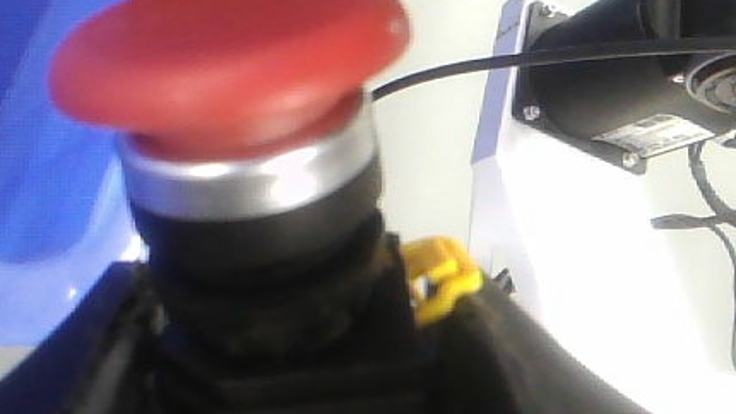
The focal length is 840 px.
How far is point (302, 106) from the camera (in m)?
0.086
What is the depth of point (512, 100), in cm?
48.1
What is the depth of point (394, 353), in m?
0.098
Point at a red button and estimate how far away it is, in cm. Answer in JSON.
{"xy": [218, 65], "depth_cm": 8.3}
